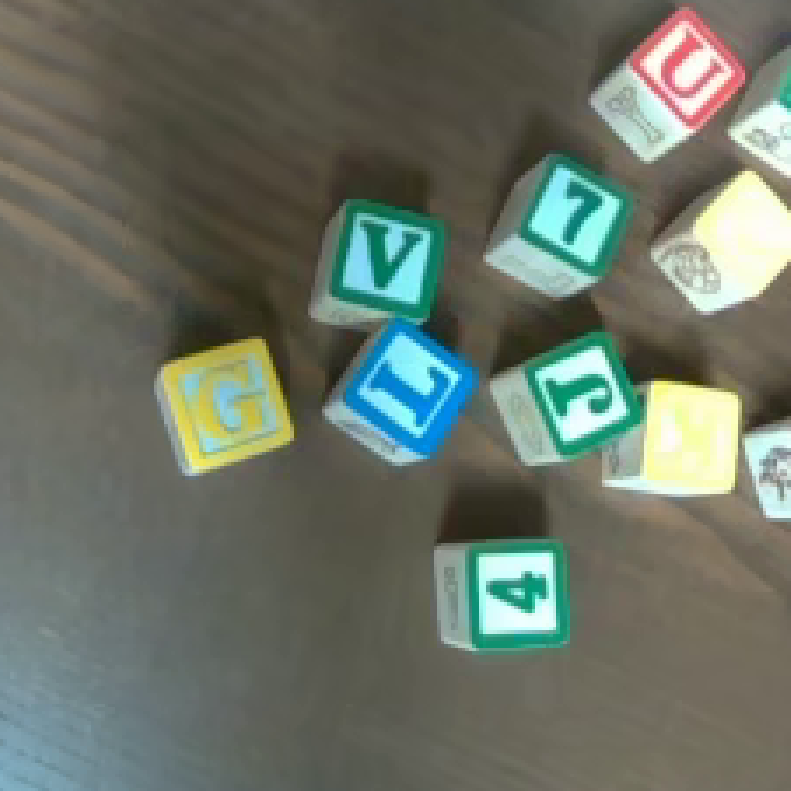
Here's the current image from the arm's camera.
Hey, can you tell me if the yellow cube at (670, 456) is wider than 70 mm? -> No
Assess: is the block at (733, 243) narrow enough for a finger spread of 80 mm? -> Yes
Across the image, toward the blue-lettered cube at (404, 390), which way does the yellow cube at (670, 456) need to go? Left or right? -> Left
To get the blue-lettered cube at (404, 390) over to the block at (733, 243), would it have to go right or left in the image? -> Right
Check this for me: is the blue-lettered cube at (404, 390) narrower than 60 mm? -> Yes
Please state whether the blue-lettered cube at (404, 390) is down or up from the block at (733, 243) in the image frame. -> Down
In the picture, does the path from the block at (733, 243) to the yellow cube at (670, 456) go down or up? -> Down
